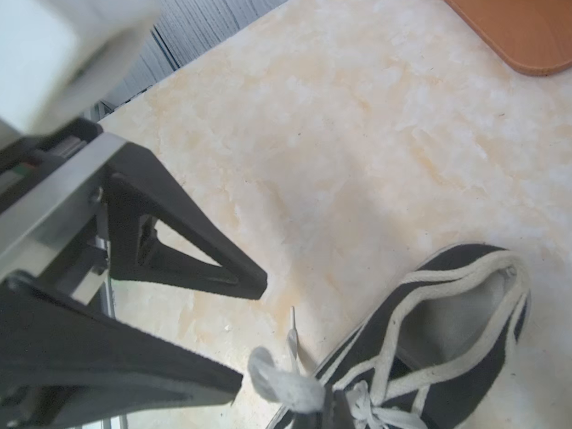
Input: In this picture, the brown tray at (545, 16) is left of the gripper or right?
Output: Hmm, right.
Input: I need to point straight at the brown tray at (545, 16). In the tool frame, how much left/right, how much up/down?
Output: It's 208 mm to the right and 119 mm up.
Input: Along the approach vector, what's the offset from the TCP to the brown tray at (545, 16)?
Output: It's 281 mm.
